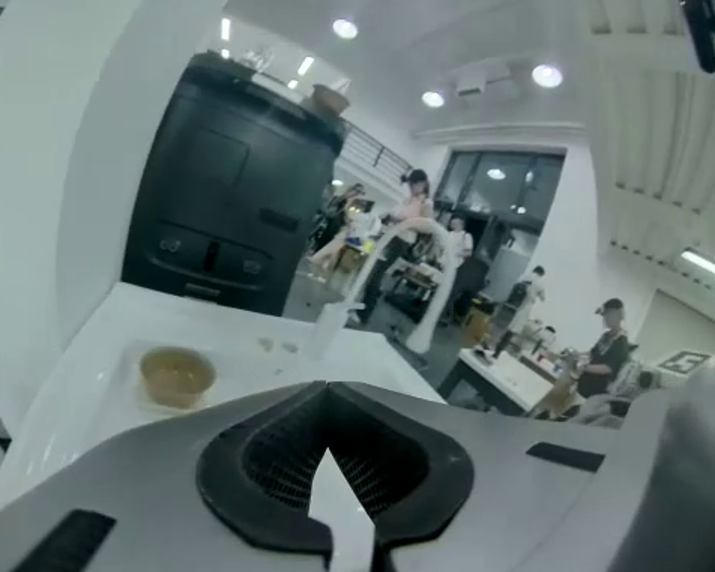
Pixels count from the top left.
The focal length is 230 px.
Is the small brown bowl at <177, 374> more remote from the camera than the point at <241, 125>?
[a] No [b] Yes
a
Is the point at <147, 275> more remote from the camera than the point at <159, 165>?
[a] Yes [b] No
a
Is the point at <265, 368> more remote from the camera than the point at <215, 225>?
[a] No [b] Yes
a
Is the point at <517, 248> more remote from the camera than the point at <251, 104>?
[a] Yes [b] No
a
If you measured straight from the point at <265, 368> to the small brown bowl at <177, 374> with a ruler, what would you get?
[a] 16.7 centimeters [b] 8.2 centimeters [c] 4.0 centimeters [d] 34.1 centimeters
a
